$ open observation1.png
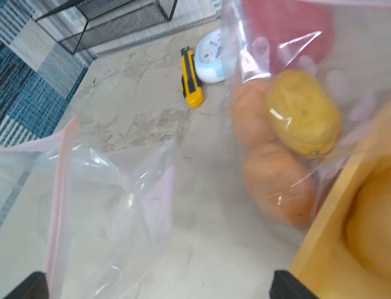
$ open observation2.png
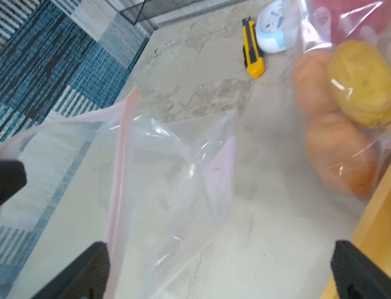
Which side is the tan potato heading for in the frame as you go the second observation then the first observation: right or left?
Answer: left
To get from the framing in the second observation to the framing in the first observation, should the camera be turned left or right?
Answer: right
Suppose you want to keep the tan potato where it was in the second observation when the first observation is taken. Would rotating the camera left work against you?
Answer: no
